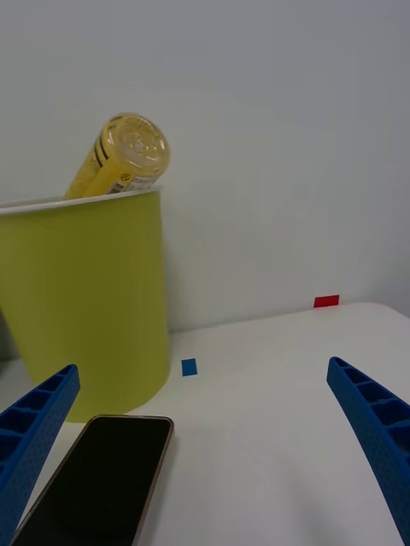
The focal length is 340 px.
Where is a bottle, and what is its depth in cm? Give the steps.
Pixel: (124, 152)
Edges: (90, 150), (151, 184)
Size in the image = √((151 − 90)² + (184 − 150)²) = 70 px
Real size ≈ 6.0 cm
Distance from the camera = focal length × real size ÷ size in the image = 340 × 6.0 ÷ 70 = 29.1 cm
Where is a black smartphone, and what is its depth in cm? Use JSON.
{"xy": [108, 484], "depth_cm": 23.6}
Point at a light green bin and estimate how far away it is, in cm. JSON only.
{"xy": [93, 285], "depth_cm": 30.5}
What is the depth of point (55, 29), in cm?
37.0
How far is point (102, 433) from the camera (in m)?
0.28
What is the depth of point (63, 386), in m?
0.12
